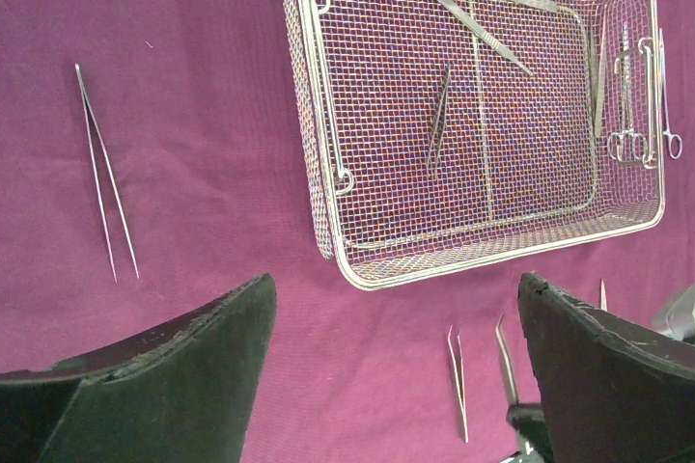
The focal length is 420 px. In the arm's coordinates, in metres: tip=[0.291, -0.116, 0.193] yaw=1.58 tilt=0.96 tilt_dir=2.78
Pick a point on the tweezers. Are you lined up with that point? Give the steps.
Tweezers: at (93, 125)
Going straight down, the gripper lands at: (288, 254)
Gap right in the picture ≈ -0.119 m
Gap up in the picture ≈ 0.083 m
Picture right, in the arm's axes = (cos(yaw), sin(yaw)) = (cos(1.58), sin(1.58)) = (-0.009, 1.000)
Picture up, in the arm's axes = (-sin(yaw), cos(yaw)) = (-1.000, -0.009)
Move = gap right × picture right + gap up × picture up = -0.119 × (-0.009, 1.000) + 0.083 × (-1.000, -0.009) = (-0.082, -0.120) m
New position = tip + move = (0.291, -0.116) + (-0.082, -0.120) = (0.209, -0.236) m
Length of the move = √((-0.082)² + (-0.120)²) = 0.145 m
Lined up (within 0.02 m)? 0.145 ≥ 0.02, so no
